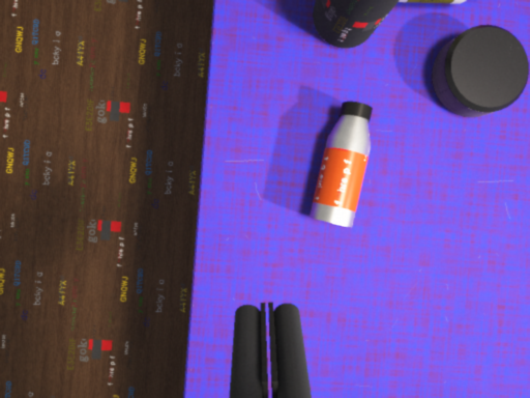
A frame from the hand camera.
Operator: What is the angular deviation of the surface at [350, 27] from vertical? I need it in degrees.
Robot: 0 degrees.
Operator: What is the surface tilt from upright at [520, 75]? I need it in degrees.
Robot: 90 degrees.
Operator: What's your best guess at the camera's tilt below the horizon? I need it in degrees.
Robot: 86 degrees.
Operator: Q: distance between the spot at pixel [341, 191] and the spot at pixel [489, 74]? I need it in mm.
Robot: 185 millimetres.
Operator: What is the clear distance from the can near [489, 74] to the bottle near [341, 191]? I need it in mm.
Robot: 75 millimetres.
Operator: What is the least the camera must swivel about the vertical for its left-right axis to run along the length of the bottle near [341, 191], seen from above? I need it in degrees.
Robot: 77 degrees.
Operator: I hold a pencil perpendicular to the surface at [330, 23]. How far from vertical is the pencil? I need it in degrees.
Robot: 90 degrees.
